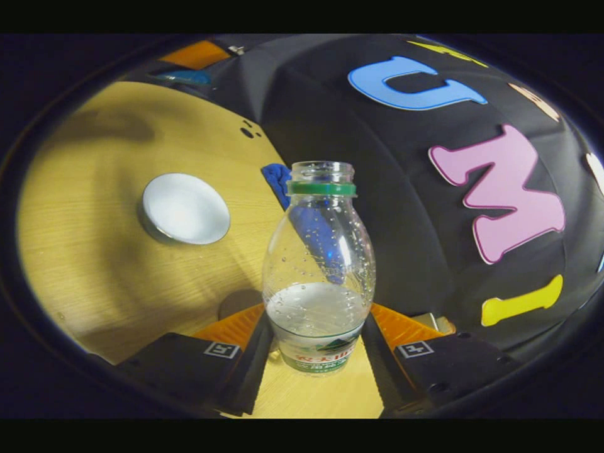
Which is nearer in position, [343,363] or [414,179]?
[343,363]

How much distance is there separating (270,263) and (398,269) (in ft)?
1.505

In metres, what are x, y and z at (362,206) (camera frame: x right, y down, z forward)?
(0.154, -0.060, 0.474)

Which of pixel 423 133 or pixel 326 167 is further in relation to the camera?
pixel 423 133

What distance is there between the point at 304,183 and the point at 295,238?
0.031m

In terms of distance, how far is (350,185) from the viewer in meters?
0.093

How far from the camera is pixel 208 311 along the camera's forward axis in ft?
0.506

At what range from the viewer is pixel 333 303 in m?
0.089

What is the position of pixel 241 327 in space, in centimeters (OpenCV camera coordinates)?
(-3.8, 6.8, 9.5)

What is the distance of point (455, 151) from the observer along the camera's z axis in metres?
0.291

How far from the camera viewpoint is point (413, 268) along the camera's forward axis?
1.396 feet

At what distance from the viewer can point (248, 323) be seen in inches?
3.94

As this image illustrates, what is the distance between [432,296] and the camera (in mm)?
398

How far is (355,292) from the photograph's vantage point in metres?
0.091

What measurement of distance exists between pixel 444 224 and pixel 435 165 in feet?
0.536

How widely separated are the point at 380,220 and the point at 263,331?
0.428 metres

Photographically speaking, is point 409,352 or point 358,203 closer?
point 409,352

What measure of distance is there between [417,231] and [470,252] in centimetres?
17.0

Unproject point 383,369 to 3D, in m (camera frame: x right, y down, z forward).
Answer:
(0.038, 0.079, 0.059)

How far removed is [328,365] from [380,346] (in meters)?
0.050

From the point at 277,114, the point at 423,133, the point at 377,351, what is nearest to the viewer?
the point at 377,351

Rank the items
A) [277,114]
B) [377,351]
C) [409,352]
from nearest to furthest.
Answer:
[409,352] < [377,351] < [277,114]

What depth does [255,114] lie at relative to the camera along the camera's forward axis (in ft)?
1.702
